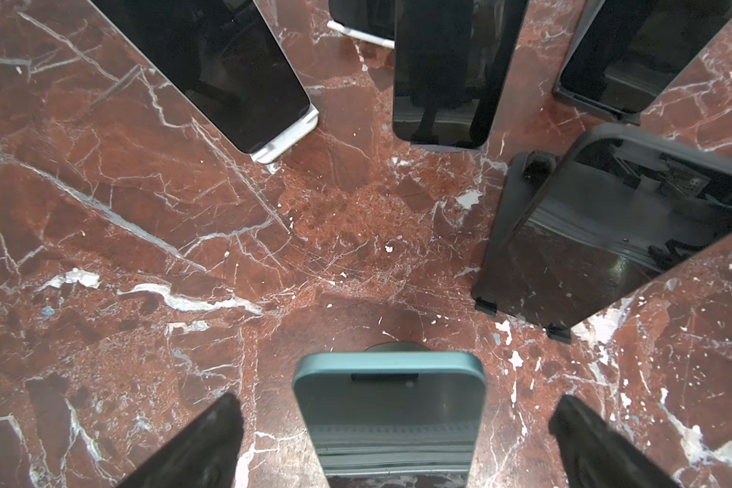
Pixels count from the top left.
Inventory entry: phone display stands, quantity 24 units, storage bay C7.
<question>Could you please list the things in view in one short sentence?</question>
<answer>Several phones on stands rest on a veined stone surface, with dark gripper fingers at the bottom edge.</answer>
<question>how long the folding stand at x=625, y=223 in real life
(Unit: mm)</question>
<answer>It's 140mm long.</answer>
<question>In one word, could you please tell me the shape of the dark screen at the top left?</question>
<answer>Rectangular</answer>
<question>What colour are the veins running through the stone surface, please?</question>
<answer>White and pale grey</answer>
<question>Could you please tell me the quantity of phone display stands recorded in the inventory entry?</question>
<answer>24 units</answer>
